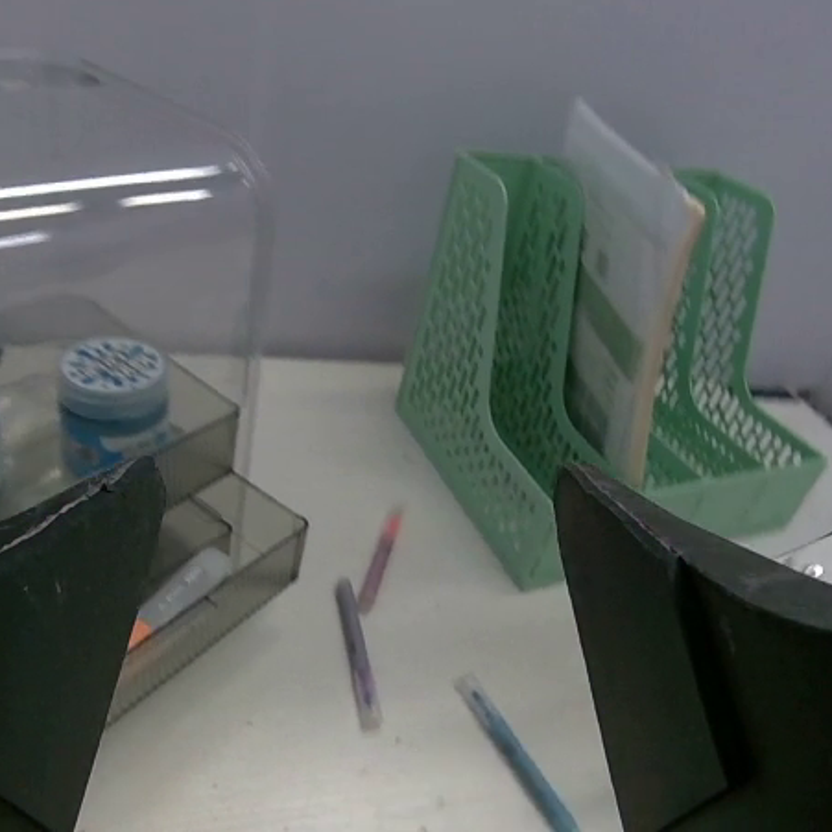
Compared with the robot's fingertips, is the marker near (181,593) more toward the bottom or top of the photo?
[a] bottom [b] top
a
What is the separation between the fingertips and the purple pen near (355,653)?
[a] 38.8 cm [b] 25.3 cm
a
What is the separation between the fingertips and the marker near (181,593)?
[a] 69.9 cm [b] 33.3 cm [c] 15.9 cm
b
